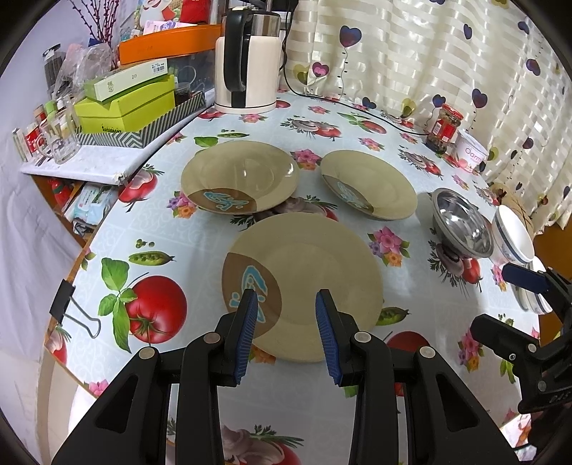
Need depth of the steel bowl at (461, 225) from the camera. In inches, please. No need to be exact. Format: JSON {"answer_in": 11}
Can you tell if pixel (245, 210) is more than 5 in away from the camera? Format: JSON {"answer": true}
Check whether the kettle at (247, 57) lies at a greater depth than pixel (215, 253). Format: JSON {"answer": true}
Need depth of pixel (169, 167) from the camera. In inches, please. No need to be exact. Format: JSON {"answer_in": 11}
